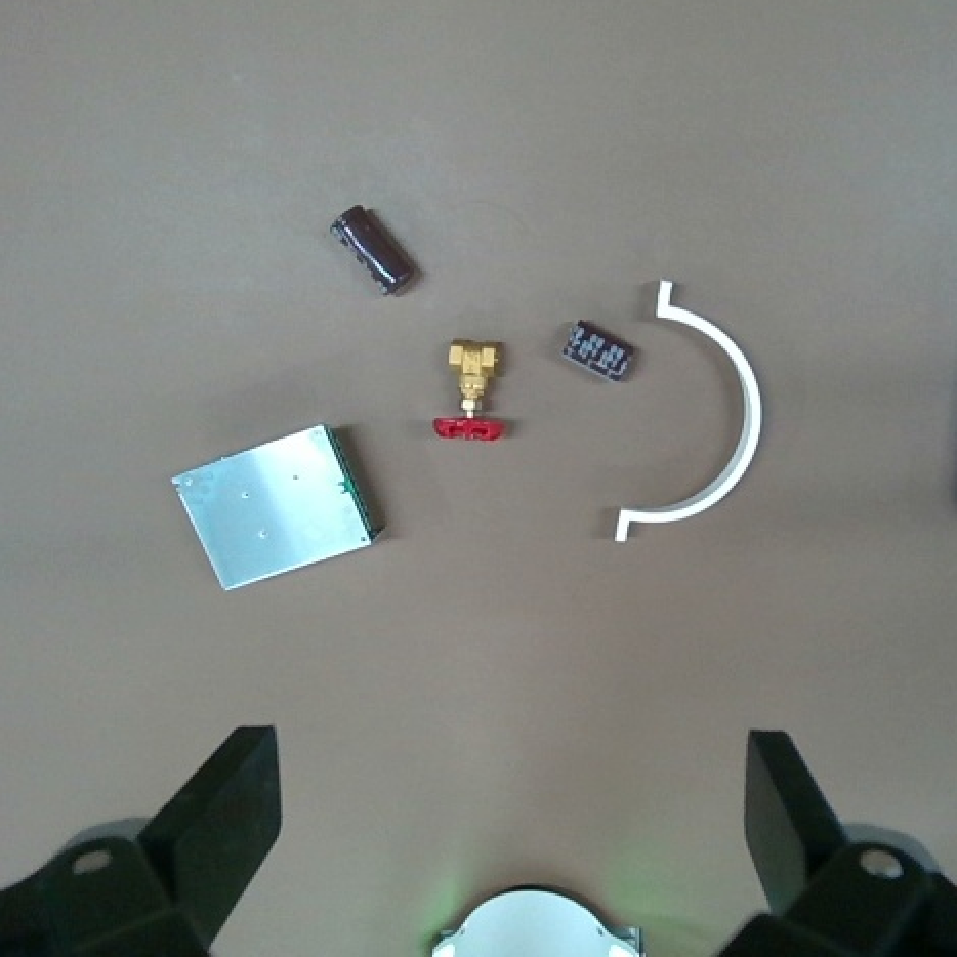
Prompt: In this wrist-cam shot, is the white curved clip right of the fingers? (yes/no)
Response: yes

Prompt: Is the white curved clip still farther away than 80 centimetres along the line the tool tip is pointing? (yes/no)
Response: no

